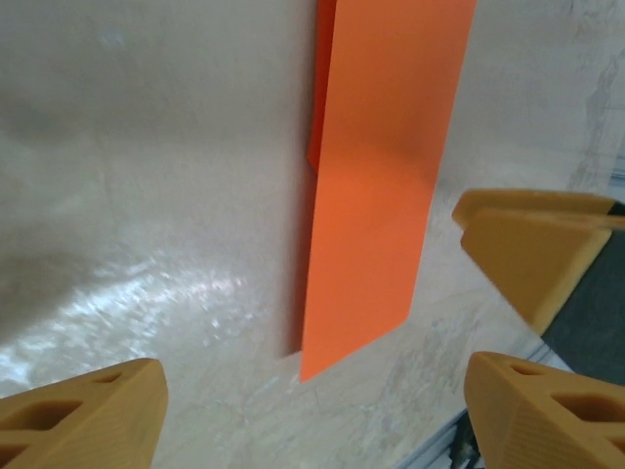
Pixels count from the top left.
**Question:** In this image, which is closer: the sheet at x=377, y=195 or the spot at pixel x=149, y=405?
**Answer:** the spot at pixel x=149, y=405

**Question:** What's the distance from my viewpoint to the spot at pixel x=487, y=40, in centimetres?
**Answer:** about 22 centimetres

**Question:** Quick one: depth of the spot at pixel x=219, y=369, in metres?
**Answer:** about 0.15 metres

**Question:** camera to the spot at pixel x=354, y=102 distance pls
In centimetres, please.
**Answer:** about 16 centimetres

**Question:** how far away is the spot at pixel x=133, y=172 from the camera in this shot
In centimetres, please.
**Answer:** about 11 centimetres

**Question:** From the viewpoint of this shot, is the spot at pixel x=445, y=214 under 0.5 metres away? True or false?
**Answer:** true

